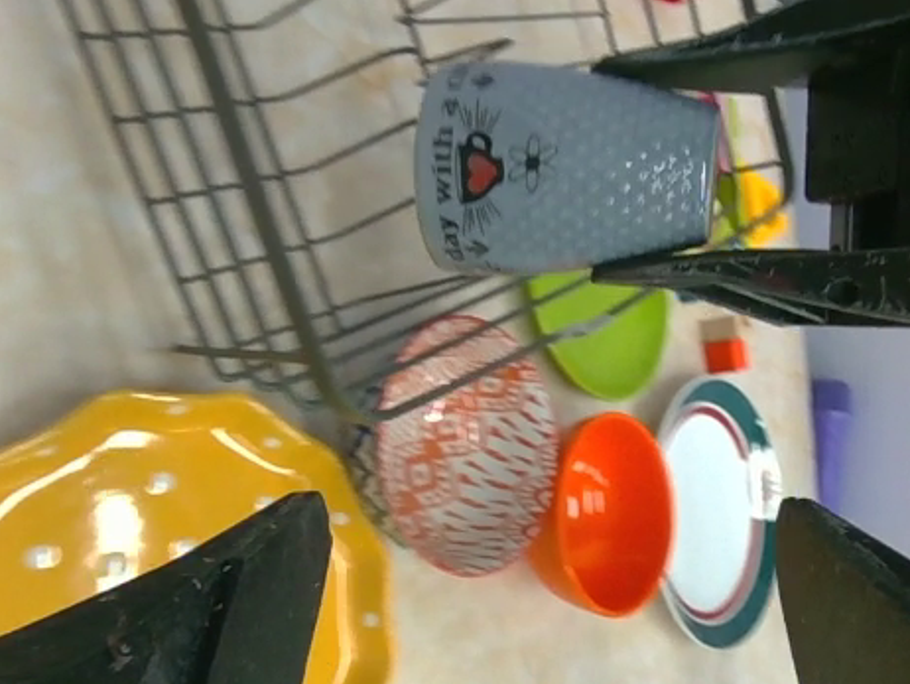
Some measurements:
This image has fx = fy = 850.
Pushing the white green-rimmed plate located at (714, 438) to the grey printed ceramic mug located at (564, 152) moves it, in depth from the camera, closer
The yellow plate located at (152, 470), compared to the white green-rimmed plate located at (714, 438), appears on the left side in the image.
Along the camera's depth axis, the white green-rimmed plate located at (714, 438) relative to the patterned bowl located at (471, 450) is farther.
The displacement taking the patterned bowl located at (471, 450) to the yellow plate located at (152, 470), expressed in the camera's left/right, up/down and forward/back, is 11 centimetres to the left, 0 centimetres down and 12 centimetres back.
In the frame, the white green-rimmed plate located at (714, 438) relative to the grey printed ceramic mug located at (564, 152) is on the right.
